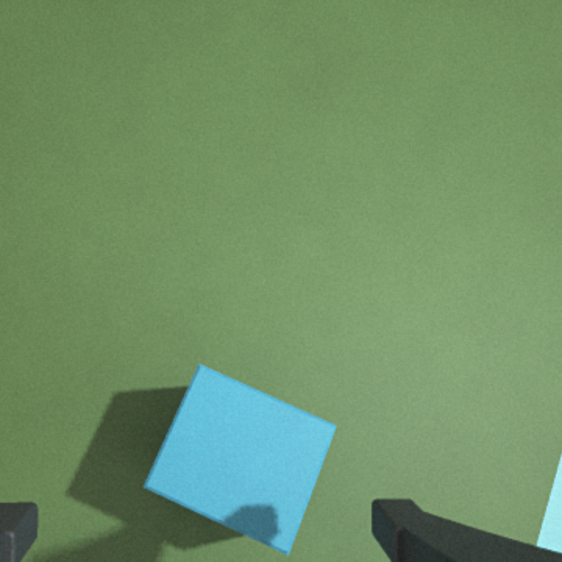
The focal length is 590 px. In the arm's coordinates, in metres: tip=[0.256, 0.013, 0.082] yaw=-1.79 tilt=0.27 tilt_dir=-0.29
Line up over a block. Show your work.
Block: pixel (241, 458)
Where the gripper would land: (202, 503)
Error right in the picture ≈ 0.011 m
Error up in the picture ≈ 0.013 m
Picture right, in the arm's axes = (cos(yaw), sin(yaw)) = (cos(-1.79), sin(-1.79)) = (-0.217, -0.976)
Picture up, in the arm's axes = (-sin(yaw), cos(yaw)) = (0.976, -0.217)
Move = error right × picture right + error up × picture up = 0.011 × (-0.217, -0.976) + 0.013 × (0.976, -0.217) = (0.010, -0.014) m
Goal = tip + move = (0.256, 0.013) + (0.010, -0.014) = (0.266, -0.001) m
Length of the move = √(0.010² + (-0.014)²) = 0.017 m
Lined up before the move (within 0.02 m)? 0.017 < 0.02, so yes
